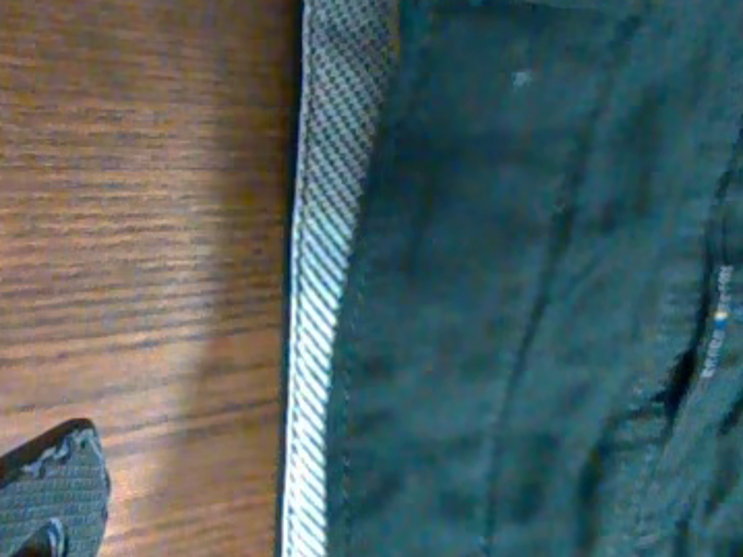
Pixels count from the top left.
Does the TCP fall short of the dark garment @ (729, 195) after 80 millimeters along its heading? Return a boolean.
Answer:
true
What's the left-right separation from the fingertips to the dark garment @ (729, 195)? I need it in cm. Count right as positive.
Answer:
8.7
